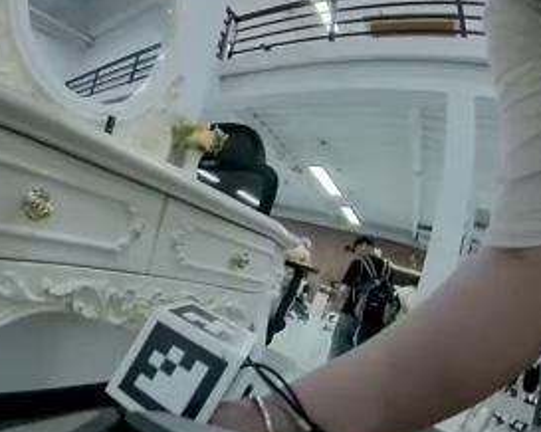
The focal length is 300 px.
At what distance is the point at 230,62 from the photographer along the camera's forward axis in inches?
136.63

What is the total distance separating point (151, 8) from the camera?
81.5 cm

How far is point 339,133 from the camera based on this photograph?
13.973 feet

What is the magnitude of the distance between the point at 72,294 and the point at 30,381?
0.635 metres

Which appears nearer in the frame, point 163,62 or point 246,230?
point 246,230

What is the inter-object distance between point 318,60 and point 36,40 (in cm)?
284.3

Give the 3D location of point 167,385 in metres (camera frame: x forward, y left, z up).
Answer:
(0.147, 0.051, -0.097)

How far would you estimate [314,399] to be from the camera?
194 millimetres

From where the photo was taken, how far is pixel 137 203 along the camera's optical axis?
355mm

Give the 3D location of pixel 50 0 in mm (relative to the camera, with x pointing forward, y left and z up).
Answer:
(522, 452, 558)

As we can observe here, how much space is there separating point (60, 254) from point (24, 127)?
0.140 m

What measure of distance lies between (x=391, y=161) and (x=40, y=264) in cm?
474.8

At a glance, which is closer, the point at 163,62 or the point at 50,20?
the point at 50,20

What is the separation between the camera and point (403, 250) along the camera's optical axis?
22.655 feet

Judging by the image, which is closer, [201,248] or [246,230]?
[201,248]

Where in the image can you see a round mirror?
(90,6)

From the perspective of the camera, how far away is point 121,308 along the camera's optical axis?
0.349m

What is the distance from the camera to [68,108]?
567mm
